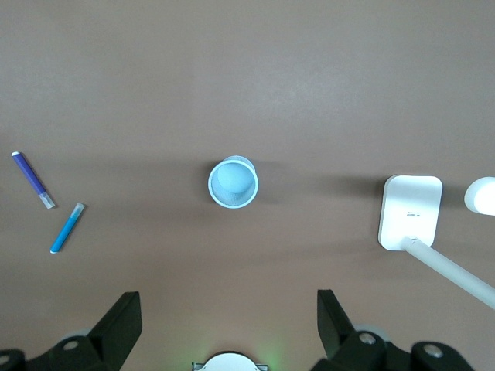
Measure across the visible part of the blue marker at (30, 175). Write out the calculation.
Physical size: about 13.4 cm
Endpoints: (14, 151), (52, 207)
Size in the image = sqrt((52 - 14)^2 + (207 - 151)^2) = 68 px
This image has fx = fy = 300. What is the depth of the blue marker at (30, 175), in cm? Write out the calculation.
Distance = focal length * physical size / size in the image = 300 * 13.4 / 68 = 59.1 cm
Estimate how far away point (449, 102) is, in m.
0.603
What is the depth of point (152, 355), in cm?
73.1
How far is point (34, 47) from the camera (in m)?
0.575
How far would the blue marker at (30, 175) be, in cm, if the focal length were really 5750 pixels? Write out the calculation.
Distance = focal length * physical size / size in the image = 5750 * 13.4 / 68 = 1133.1 cm
